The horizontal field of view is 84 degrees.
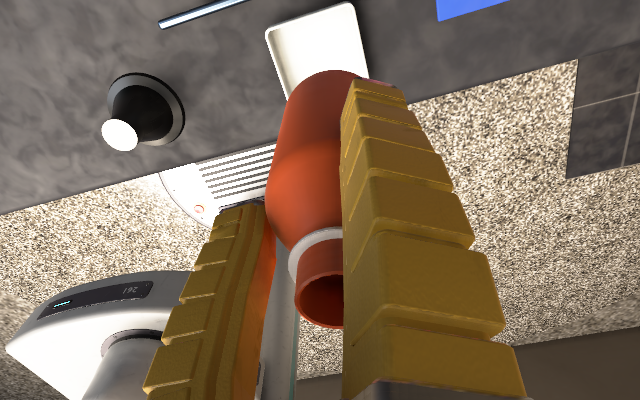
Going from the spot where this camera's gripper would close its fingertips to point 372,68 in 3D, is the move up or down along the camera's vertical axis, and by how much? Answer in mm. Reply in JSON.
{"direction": "up", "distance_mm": 151}

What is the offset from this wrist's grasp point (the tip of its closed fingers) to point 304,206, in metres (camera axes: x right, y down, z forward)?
(-0.012, 0.001, -0.026)

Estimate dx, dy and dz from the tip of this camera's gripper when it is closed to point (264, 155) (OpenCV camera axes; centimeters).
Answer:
(-17.5, -13.6, 94.8)

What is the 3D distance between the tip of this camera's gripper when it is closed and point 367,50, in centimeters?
31.0

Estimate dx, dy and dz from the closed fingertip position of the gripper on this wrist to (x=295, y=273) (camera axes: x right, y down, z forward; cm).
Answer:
(-1.5, 2.2, -2.7)

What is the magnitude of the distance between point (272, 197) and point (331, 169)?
25 mm

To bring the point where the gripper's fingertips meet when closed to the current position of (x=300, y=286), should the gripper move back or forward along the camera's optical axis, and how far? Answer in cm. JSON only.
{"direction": "back", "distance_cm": 4.3}

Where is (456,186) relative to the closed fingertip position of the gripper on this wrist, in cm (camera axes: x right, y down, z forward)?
(54.1, -5.5, 130.0)

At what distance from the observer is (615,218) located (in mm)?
1529

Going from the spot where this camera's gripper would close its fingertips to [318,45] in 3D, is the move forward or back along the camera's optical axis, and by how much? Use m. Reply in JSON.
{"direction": "forward", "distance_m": 0.251}

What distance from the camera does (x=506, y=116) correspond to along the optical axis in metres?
1.27

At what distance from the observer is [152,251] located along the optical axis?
1.65m

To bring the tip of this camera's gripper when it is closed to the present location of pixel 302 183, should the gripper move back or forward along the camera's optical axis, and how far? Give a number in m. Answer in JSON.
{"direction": "back", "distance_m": 0.023}

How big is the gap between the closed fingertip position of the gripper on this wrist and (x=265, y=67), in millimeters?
315

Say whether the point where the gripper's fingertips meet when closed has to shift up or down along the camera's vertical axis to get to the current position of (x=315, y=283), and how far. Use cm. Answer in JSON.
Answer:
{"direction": "down", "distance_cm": 2.7}

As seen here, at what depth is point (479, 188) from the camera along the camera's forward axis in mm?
1446

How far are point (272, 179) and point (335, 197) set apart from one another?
0.03 meters

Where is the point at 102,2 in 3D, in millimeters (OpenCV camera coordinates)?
(-226, -205, 373)

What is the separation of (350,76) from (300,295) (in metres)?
0.12

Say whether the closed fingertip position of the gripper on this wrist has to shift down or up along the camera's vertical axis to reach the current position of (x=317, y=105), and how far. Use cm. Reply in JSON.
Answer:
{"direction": "up", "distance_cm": 4.0}
